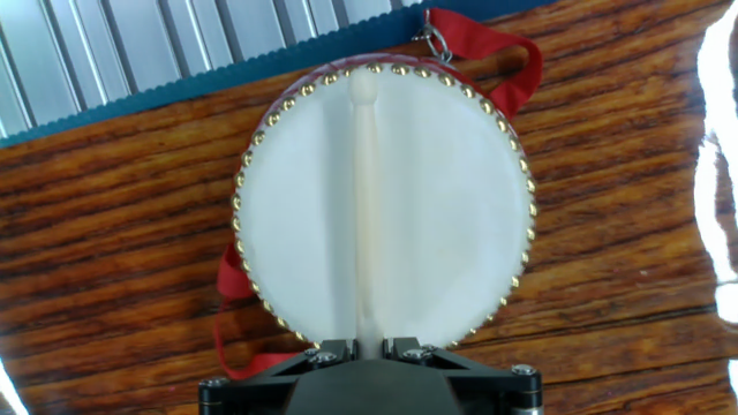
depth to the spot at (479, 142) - 27.1 centimetres.
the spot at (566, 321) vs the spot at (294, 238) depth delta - 13.0 centimetres.
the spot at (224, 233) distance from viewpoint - 39.7 centimetres.
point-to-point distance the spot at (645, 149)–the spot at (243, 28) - 30.6 centimetres.
